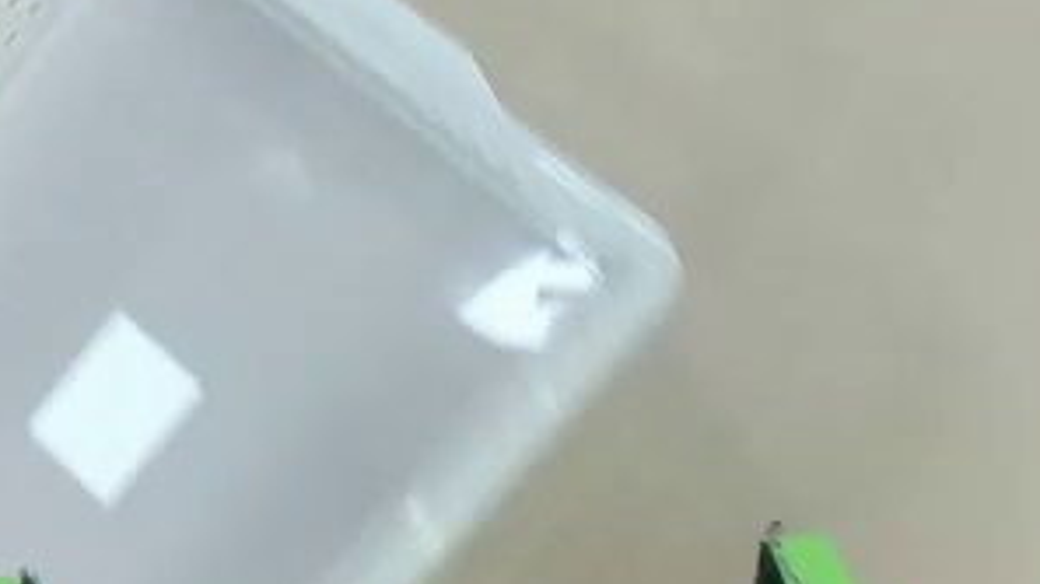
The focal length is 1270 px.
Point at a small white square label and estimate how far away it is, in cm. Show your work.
Pixel: (120, 403)
Endpoints: (68, 371), (159, 447)
Size in pixels = √((159 - 68)² + (447 - 371)²) = 119 px
Actual size ≈ 3.8 cm
Distance = focal length · actual size / size in pixels = 1270 · 3.8 / 119 = 40.6 cm
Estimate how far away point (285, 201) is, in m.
0.378
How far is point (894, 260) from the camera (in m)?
0.344
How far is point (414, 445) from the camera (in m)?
0.369
